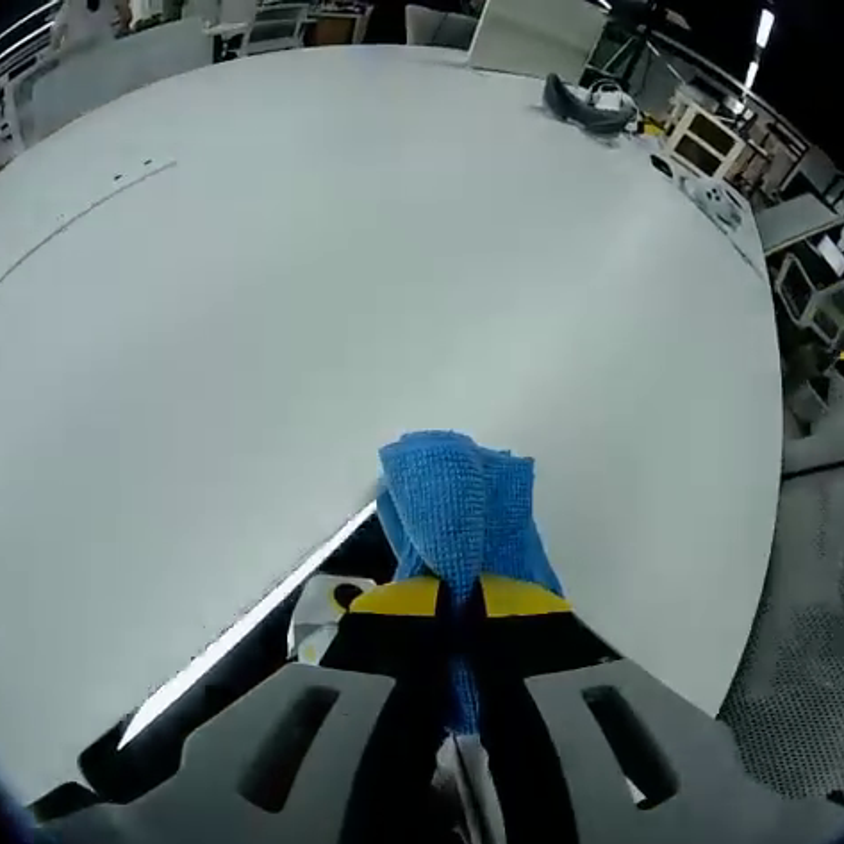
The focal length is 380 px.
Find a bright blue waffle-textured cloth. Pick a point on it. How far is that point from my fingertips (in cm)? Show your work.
Where the fingertips would meet: at (441, 568), depth ≈ 12.4 cm
Bright blue waffle-textured cloth: at (455, 498), depth ≈ 11.7 cm
Ahead = object depth - fingertip depth = 11.7 - 12.4 = -0.7 cm
Right of the fingertips ≈ 0.5 cm
Down from the fingertips ≈ -2.6 cm
Straight-line distance = sqrt(ahead^2 + right^2 + down^2) = sqrt((-0.7)^2 + 0.5^2 + (-2.6)^2) = 2.7 cm
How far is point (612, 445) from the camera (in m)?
0.188
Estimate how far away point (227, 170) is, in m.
0.227
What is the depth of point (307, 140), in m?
0.272
